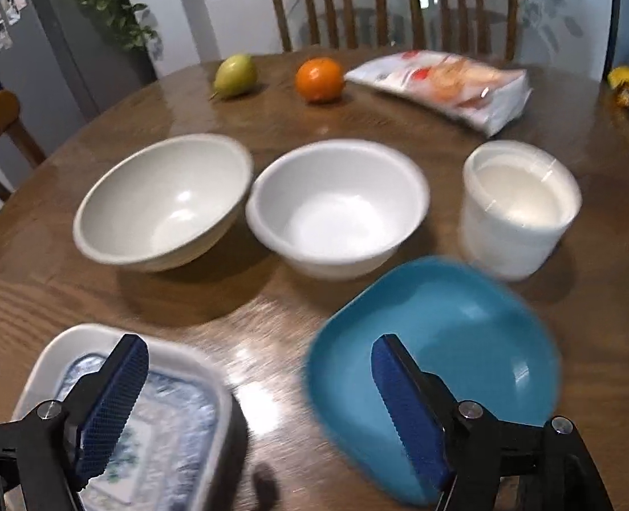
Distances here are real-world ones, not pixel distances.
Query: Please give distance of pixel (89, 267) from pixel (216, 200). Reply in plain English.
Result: Between pixel (89, 267) and pixel (216, 200), the distance is 5.2 inches.
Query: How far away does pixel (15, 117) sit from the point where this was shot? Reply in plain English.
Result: Looking through the camera, pixel (15, 117) is about 17.8 inches away.
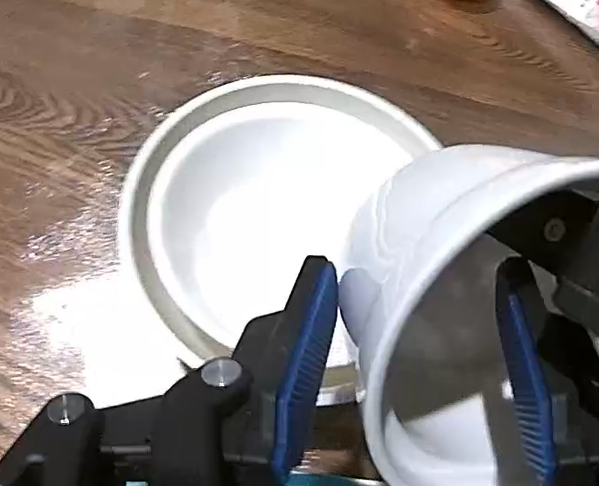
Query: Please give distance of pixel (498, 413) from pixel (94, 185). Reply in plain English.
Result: Between pixel (498, 413) and pixel (94, 185), the distance is 8.5 inches.
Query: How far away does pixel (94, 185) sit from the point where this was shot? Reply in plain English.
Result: Looking through the camera, pixel (94, 185) is about 10.2 inches away.
